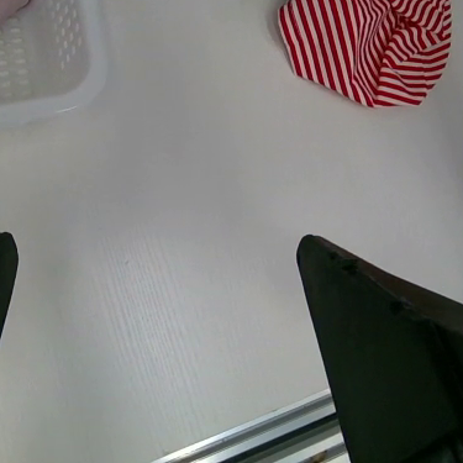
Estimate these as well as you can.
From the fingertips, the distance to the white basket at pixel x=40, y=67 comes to 0.30 meters.
